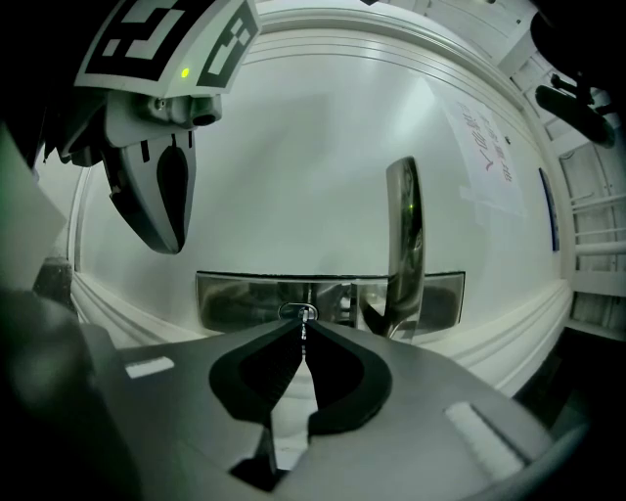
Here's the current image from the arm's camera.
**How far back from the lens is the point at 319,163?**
about 15.4 cm

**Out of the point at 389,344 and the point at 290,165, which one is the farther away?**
the point at 290,165

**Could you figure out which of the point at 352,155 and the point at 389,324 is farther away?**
the point at 352,155

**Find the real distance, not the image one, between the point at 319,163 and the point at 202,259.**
about 17.8 cm

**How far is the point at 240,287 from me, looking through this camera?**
about 14.1 cm

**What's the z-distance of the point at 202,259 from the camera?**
about 15.6 cm

